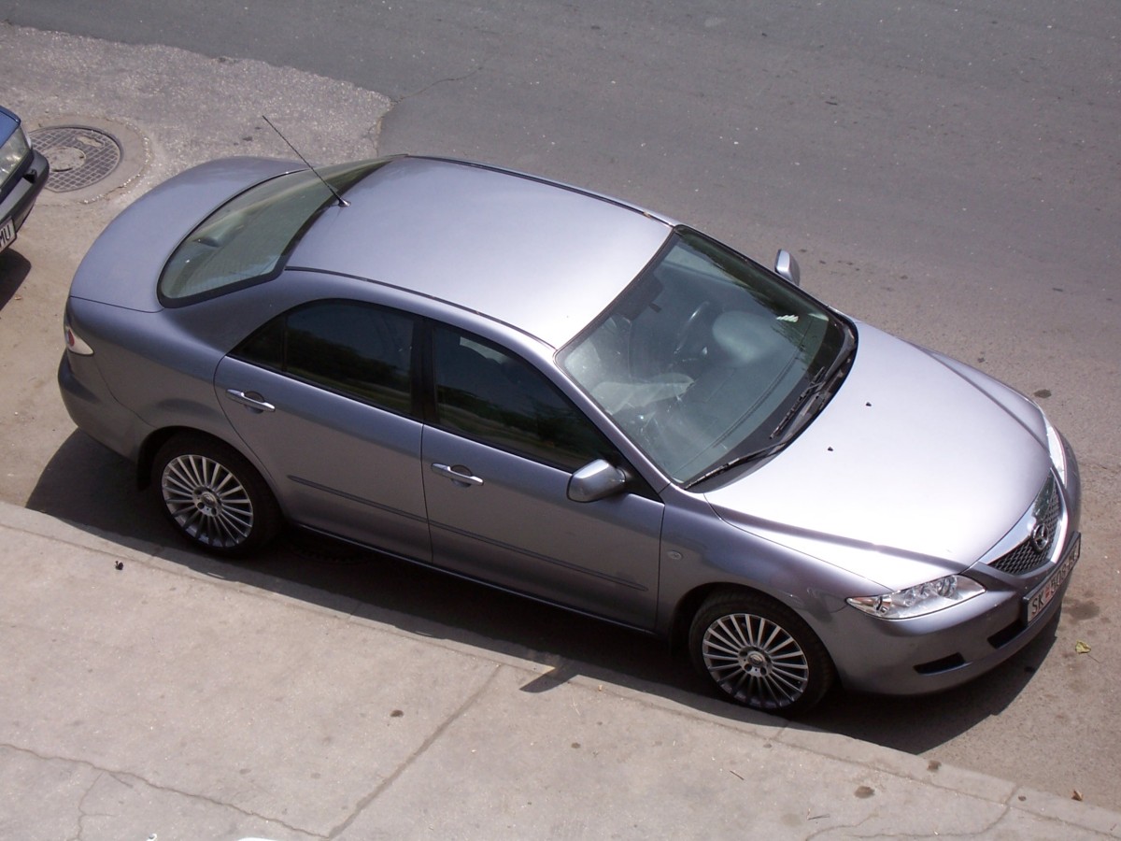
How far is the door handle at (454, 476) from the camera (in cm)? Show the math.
Edges: (431, 466), (483, 485)
Real span ≈ 23.5 cm
Apparent span = sqrt((483 - 431)^2 + (485 - 466)^2) = 55 px
Focal length ≈ 4710 px
Distance from the camera = focal length * real span / apparent span = 4710 * 23.5 / 55 = 2012.5 cm
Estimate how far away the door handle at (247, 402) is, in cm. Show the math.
Edges: (225, 392), (274, 411)
Real span ≈ 22.7 cm
Apparent span = sqrt((274 - 225)^2 + (411 - 392)^2) = 53 px
Distance from the camera = focal length * real span / apparent span = 4710 * 22.7 / 53 = 2017.3 cm
